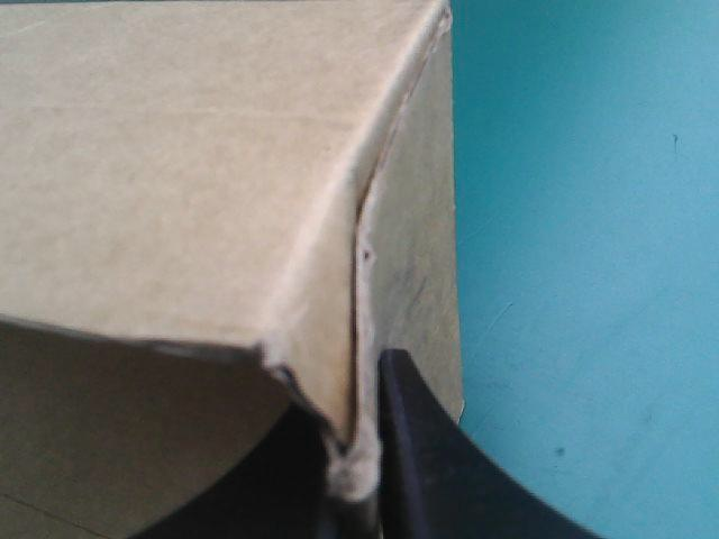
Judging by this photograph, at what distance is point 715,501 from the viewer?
8.07 inches

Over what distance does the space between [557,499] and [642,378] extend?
6.0 cm

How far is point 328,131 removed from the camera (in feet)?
0.34

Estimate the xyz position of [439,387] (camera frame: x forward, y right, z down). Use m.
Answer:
(0.178, 0.026, 0.046)

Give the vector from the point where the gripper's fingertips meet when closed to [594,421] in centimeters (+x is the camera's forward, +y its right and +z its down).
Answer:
(10.5, 9.5, 4.0)

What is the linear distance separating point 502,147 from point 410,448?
0.25m

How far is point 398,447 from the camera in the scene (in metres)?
0.08

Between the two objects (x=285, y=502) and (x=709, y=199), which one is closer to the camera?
(x=285, y=502)

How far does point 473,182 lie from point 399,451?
0.762ft

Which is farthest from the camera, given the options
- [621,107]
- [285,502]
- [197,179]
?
[621,107]

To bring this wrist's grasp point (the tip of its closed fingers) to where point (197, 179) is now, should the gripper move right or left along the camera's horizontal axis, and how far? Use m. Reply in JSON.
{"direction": "left", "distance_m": 0.030}

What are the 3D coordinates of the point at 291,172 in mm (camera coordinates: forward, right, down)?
(96, -12, -12)

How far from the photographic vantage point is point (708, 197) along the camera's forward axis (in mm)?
259

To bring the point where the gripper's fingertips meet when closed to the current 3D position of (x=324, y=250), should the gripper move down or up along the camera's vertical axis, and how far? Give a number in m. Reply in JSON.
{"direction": "up", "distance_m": 0.031}

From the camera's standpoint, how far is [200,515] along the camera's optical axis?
6.2 cm

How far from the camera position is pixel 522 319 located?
0.835 ft

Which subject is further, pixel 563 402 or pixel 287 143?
pixel 563 402

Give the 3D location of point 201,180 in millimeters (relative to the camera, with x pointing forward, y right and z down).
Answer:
(98, -28, -11)

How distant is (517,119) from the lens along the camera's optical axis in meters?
0.31

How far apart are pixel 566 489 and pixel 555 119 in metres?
0.18

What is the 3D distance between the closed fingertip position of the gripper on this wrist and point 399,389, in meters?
0.03

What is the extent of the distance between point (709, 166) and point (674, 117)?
3.3 centimetres

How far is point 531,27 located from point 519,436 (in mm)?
238

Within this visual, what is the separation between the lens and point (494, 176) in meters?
0.29

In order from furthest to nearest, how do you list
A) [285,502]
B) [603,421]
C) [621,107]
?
[621,107] → [603,421] → [285,502]

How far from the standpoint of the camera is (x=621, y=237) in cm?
26.0

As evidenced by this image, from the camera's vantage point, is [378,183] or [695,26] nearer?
[378,183]
